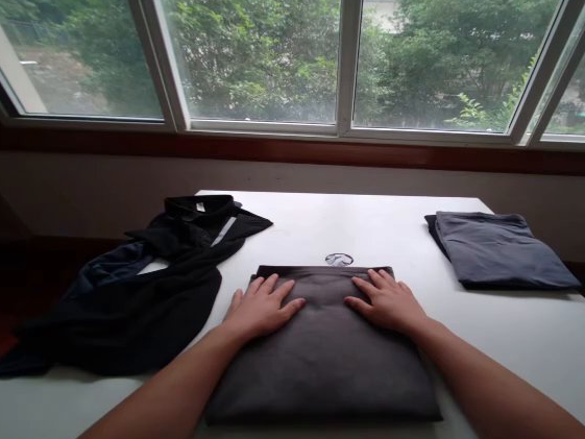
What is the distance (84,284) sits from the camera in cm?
61.9

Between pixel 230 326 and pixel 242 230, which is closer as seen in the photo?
pixel 230 326

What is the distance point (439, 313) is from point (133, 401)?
18.24 inches

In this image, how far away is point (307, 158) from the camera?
5.220 ft

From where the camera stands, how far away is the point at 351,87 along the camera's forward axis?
1.228 m

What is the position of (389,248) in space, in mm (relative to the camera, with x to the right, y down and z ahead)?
(233, 92, 738)

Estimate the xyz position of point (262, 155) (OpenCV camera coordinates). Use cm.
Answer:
(-12.2, -38.1, 157.7)

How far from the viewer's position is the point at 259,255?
73.1 cm

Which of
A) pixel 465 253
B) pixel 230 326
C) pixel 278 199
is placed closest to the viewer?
pixel 230 326

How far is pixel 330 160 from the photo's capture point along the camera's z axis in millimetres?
1575

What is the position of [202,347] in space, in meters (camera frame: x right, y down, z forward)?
(-0.106, 0.208, 0.395)

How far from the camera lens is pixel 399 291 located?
20.06 inches

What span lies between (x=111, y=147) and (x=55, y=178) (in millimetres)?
443

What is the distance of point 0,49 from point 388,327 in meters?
2.058

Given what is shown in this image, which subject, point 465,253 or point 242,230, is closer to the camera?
point 465,253

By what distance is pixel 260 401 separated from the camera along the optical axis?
1.175 feet

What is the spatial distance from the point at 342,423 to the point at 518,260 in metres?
0.523

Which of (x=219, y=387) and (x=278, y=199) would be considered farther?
(x=278, y=199)

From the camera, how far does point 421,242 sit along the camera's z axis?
0.749 metres

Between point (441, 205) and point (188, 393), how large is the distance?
88.9 centimetres

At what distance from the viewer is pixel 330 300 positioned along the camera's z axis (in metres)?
0.528

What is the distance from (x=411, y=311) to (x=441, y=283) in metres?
0.191

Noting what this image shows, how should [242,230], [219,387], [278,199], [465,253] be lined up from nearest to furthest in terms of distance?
[219,387] → [465,253] → [242,230] → [278,199]
